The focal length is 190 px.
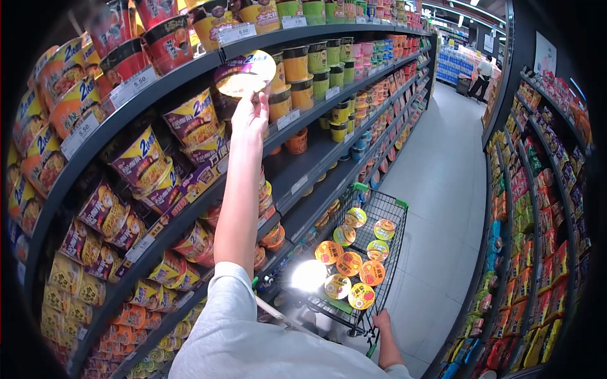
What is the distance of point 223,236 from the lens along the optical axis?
314 millimetres

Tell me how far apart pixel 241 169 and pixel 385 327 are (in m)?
0.656

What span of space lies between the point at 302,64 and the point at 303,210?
794 mm

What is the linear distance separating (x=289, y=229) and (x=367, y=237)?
1.818ft

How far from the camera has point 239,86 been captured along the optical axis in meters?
0.349

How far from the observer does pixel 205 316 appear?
0.708 ft

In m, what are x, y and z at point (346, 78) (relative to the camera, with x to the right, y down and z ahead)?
(0.205, -0.517, 0.736)

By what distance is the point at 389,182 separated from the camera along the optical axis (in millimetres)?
1947

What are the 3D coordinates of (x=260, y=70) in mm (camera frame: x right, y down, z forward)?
(-88, -271, 355)

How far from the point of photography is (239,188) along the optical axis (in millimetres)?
308

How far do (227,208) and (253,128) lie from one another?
0.141 m

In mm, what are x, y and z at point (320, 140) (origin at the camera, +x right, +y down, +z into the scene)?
(115, -305, 1073)

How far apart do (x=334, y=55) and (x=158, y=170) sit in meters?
0.724

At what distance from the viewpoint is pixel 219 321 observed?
205 mm

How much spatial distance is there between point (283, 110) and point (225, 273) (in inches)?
19.15

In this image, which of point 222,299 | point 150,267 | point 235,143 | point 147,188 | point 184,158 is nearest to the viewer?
point 222,299

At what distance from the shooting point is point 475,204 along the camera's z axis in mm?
1787

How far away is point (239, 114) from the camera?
0.303 metres

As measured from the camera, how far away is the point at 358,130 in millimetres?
1035

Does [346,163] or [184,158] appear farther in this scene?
[346,163]

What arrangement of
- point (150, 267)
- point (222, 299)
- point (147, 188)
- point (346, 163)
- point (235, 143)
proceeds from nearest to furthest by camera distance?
point (222, 299) < point (235, 143) < point (147, 188) < point (150, 267) < point (346, 163)

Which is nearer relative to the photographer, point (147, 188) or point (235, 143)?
point (235, 143)

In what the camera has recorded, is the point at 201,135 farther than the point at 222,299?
Yes
